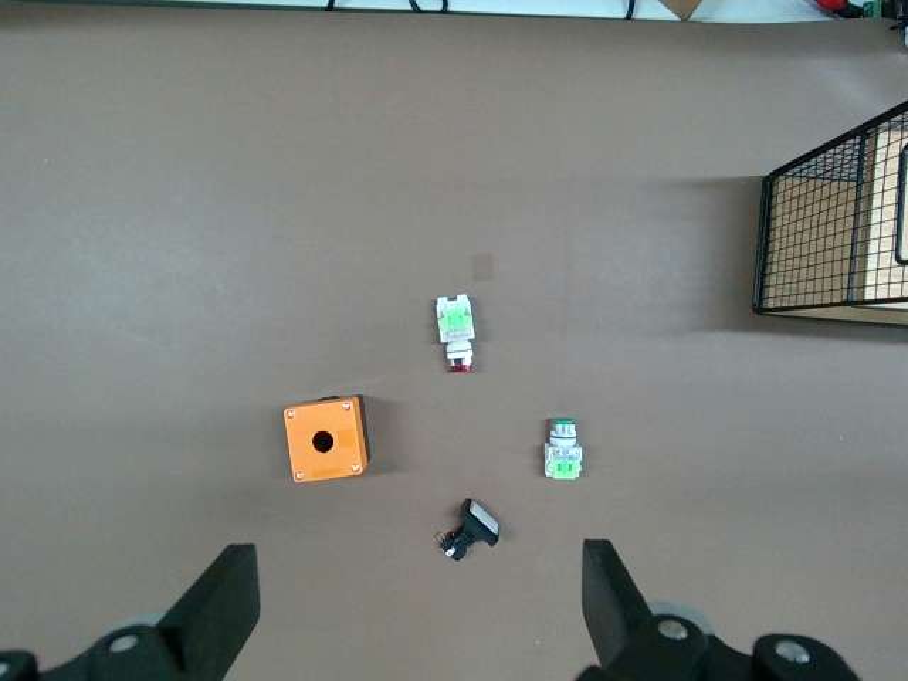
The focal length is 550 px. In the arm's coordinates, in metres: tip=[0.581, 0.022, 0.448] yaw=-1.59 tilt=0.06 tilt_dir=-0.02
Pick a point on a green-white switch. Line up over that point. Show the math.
Green-white switch: pixel (562, 450)
Where the gripper would land: (450, 389)
Gap right in the picture ≈ 0.120 m
Gap up in the picture ≈ -0.066 m
Picture right, in the arm's axes = (cos(yaw), sin(yaw)) = (cos(-1.59), sin(-1.59)) = (-0.019, -1.000)
Picture up, in the arm's axes = (-sin(yaw), cos(yaw)) = (1.000, -0.019)
Move = gap right × picture right + gap up × picture up = 0.120 × (-0.019, -1.000) + (-0.066) × (1.000, -0.019) = (-0.068, -0.119) m
Goal = tip + move = (0.581, 0.022) + (-0.068, -0.119) = (0.513, -0.097) m
Length of the move = √((-0.068)² + (-0.119)²) = 0.137 m
Lined up before moving (within 0.02 m)? 0.137 ≥ 0.02, so no
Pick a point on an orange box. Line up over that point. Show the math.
Orange box: pixel (327, 439)
Where the gripper would land: (450, 389)
Gap right in the picture ≈ -0.126 m
Gap up in the picture ≈ -0.041 m
Picture right, in the arm's axes = (cos(yaw), sin(yaw)) = (cos(-1.59), sin(-1.59)) = (-0.019, -1.000)
Picture up, in the arm's axes = (-sin(yaw), cos(yaw)) = (1.000, -0.019)
Move = gap right × picture right + gap up × picture up = -0.126 × (-0.019, -1.000) + (-0.041) × (1.000, -0.019) = (-0.039, 0.127) m
Goal = tip + move = (0.581, 0.022) + (-0.039, 0.127) = (0.542, 0.149) m
Length of the move = √((-0.039)² + 0.127²) = 0.133 m
Lined up before moving (within 0.02 m)? 0.133 ≥ 0.02, so no
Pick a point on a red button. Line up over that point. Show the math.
Red button: pixel (456, 327)
Where the gripper would land: (450, 389)
Gap right in the picture ≈ 0.008 m
Gap up in the picture ≈ 0.070 m
Picture right, in the arm's axes = (cos(yaw), sin(yaw)) = (cos(-1.59), sin(-1.59)) = (-0.019, -1.000)
Picture up, in the arm's axes = (-sin(yaw), cos(yaw)) = (1.000, -0.019)
Move = gap right × picture right + gap up × picture up = 0.008 × (-0.019, -1.000) + 0.070 × (1.000, -0.019) = (0.070, -0.009) m
Goal = tip + move = (0.581, 0.022) + (0.070, -0.009) = (0.651, 0.013) m
Length of the move = √(0.070² + (-0.009)²) = 0.071 m
Lined up before moving (within 0.02 m)? 0.071 ≥ 0.02, so no
